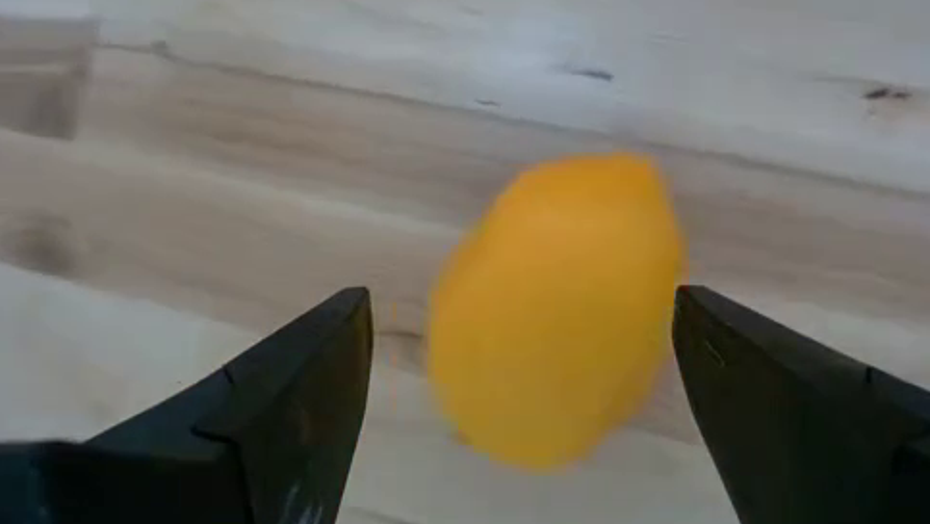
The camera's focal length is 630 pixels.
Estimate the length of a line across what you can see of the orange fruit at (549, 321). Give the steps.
True span ≈ 7.1 cm
Opposite edges: (523, 467), (579, 156)
Span in the image = √((579 - 523)² + (467 - 156)²) = 316 px
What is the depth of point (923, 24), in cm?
16.2
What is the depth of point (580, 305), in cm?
12.8
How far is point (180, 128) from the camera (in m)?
0.193
